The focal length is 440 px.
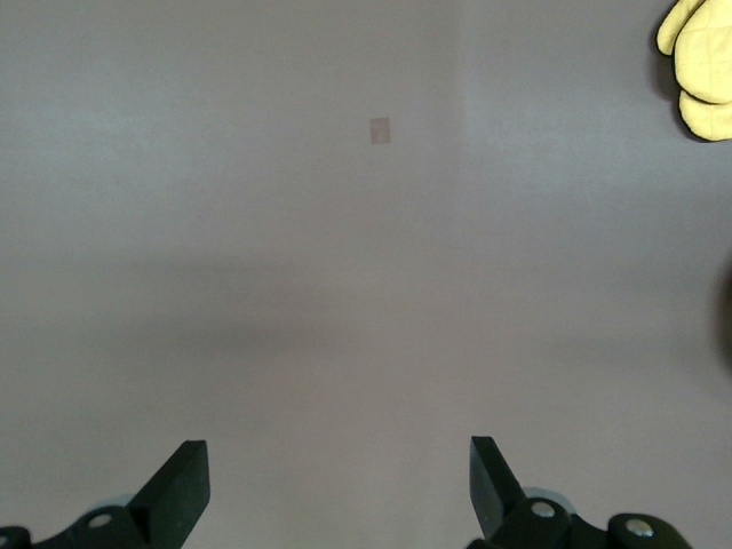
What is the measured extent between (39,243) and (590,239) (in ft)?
2.337

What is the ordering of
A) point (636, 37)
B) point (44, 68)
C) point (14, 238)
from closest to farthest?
point (636, 37)
point (44, 68)
point (14, 238)

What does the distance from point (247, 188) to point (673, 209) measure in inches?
20.75

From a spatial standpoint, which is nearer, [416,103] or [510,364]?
[416,103]

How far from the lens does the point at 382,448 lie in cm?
61.2

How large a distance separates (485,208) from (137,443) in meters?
0.577

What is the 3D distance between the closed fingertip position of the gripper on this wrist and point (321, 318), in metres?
0.420

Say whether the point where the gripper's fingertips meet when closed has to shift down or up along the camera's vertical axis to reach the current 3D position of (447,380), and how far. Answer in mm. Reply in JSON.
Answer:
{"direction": "down", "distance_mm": 72}

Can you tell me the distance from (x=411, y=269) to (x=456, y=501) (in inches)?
13.36

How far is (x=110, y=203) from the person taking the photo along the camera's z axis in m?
0.567

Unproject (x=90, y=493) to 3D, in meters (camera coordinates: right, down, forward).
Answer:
(-0.409, 0.314, 0.644)

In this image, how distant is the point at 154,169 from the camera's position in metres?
0.557

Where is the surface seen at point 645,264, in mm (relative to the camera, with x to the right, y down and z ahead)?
(347, -18, 553)

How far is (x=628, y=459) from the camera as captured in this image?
0.601 meters

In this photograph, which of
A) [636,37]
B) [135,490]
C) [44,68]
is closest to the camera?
[636,37]

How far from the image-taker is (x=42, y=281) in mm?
589

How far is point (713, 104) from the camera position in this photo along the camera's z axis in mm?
496

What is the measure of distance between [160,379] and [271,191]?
302mm

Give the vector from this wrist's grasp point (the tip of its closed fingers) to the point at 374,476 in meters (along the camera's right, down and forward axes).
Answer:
(0.017, 0.214, 0.456)

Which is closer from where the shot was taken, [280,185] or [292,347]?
[280,185]

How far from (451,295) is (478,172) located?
0.157 m

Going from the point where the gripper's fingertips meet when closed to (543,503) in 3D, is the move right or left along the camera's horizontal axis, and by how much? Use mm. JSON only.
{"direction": "right", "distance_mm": 51}

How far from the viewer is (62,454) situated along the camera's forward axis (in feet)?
2.083

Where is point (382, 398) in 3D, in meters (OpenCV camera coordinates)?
(0.017, 0.161, 0.598)

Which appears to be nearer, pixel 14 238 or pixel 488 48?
pixel 488 48

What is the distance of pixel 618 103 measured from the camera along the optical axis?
0.521m

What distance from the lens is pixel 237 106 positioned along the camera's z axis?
0.539 m
